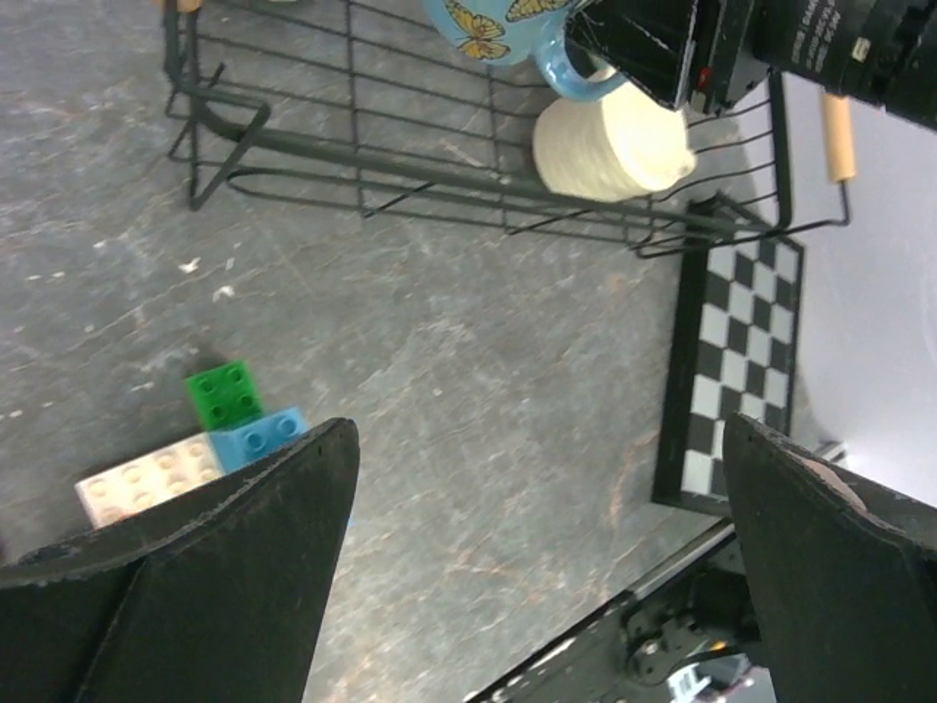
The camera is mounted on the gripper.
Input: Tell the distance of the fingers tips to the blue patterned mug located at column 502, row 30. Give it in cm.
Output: 25.8 centimetres.
